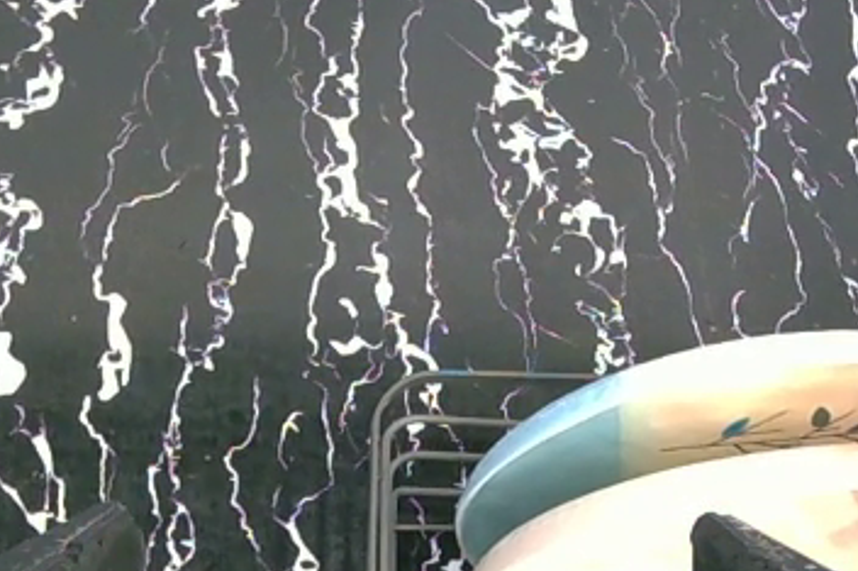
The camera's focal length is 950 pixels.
Operator: Of the right or left border of the picture, which does the plate seen at (827, 389) sit nearer to? Format: JSON
Robot: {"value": "right"}
Operator: To blur out the plate seen at (827, 389) for privacy, which half of the image should I blur, left or right? Format: JSON
Robot: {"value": "right"}
